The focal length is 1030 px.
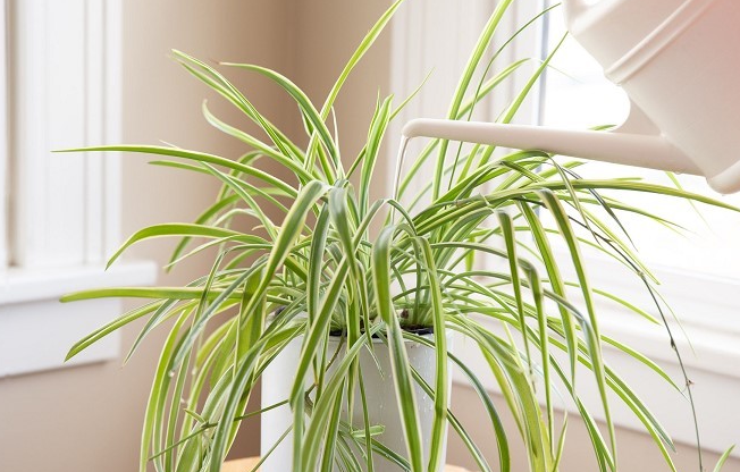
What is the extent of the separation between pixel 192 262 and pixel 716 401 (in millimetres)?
733

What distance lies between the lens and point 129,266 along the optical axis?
4.54 feet

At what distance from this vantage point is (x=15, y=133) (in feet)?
4.26

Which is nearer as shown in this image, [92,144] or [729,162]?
[729,162]

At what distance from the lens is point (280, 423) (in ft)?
2.98

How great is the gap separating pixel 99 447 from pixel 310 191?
2.63 feet

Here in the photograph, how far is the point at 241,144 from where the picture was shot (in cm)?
152

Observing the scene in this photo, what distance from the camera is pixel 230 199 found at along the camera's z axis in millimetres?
1048

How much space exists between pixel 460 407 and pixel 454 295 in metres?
0.52

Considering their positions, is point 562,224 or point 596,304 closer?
point 562,224

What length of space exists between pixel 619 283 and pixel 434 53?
1.28 feet

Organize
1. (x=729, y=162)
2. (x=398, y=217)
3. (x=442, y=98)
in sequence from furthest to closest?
1. (x=442, y=98)
2. (x=398, y=217)
3. (x=729, y=162)

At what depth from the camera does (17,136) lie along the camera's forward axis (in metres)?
1.29

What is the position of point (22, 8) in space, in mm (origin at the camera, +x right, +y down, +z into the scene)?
(-428, -280, 1277)

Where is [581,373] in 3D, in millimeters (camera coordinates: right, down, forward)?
(260, 169, 1258)

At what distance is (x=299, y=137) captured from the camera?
1.59m

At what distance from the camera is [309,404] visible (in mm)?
811

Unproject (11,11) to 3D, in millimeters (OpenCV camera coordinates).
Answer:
(-443, -278, 1284)

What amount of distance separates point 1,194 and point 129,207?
0.17 meters

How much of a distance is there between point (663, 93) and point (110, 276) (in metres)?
0.86

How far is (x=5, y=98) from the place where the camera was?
4.24 feet

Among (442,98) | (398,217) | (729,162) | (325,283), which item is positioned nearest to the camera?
(729,162)

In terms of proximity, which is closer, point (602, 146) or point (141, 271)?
point (602, 146)
